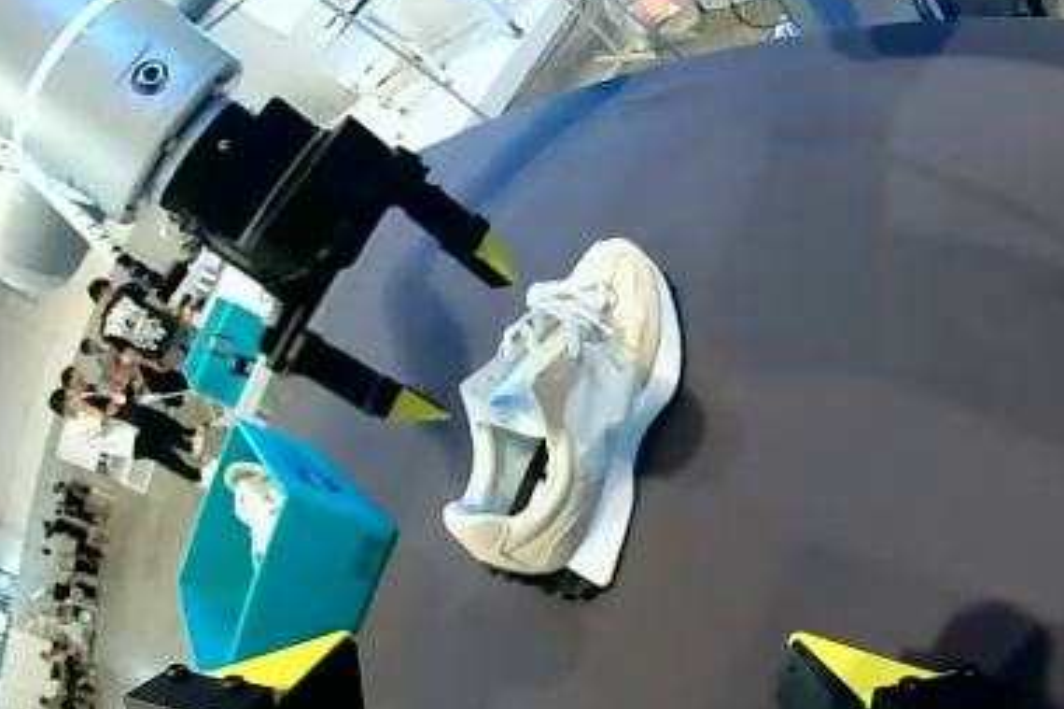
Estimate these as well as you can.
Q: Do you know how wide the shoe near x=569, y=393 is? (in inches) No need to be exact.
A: 5 inches
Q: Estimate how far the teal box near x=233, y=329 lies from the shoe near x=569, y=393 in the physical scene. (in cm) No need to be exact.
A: 149 centimeters
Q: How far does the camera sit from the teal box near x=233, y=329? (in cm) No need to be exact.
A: 149 centimeters
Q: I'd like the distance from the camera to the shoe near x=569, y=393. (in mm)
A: 393 millimeters
